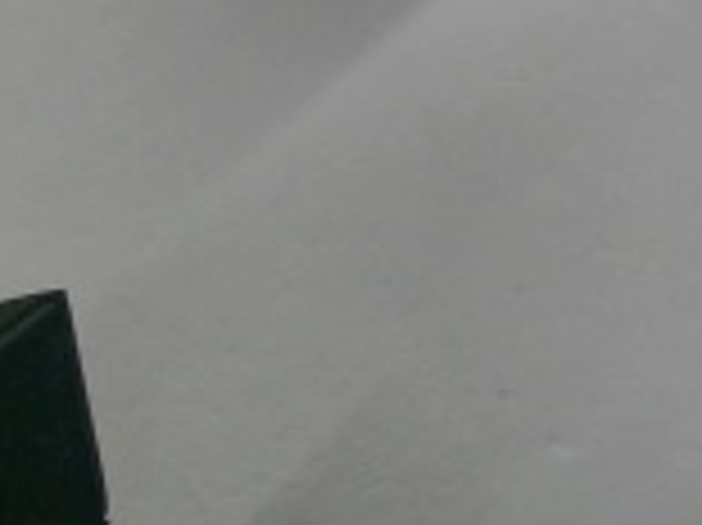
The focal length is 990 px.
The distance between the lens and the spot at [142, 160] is 15.4cm.
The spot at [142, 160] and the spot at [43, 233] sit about 1.8cm from each other.
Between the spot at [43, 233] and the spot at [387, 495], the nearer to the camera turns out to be the spot at [387, 495].
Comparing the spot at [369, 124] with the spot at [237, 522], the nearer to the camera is the spot at [237, 522].
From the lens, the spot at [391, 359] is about 12.8cm away.
